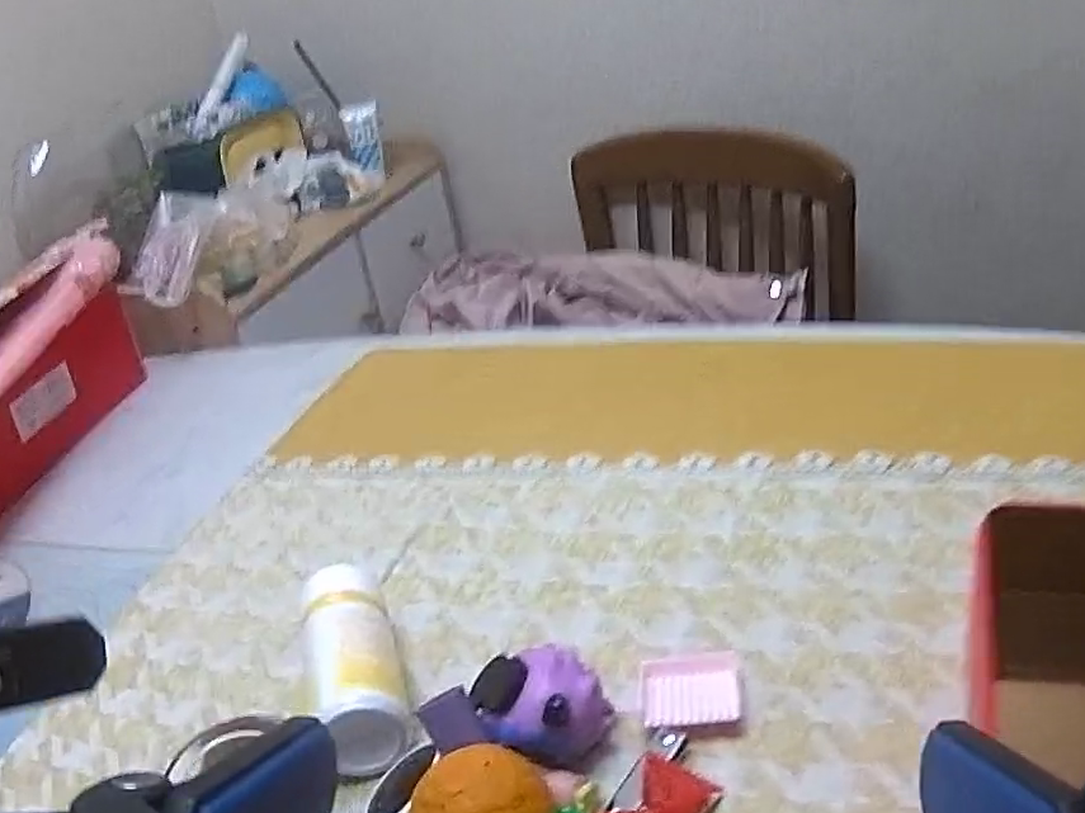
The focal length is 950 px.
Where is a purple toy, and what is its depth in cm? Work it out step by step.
Location: (538, 704)
Opposite edges: (482, 671), (605, 731)
Size in pixels = √((605 − 482)² + (731 − 671)²) = 137 px
True size ≈ 5.5 cm
Distance = focal length × true size ÷ size in pixels = 950 × 5.5 ÷ 137 = 38.1 cm
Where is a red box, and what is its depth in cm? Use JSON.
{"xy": [86, 367], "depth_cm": 75.5}
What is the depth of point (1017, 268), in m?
1.28
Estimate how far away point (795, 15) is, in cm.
114.9
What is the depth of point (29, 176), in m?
0.86
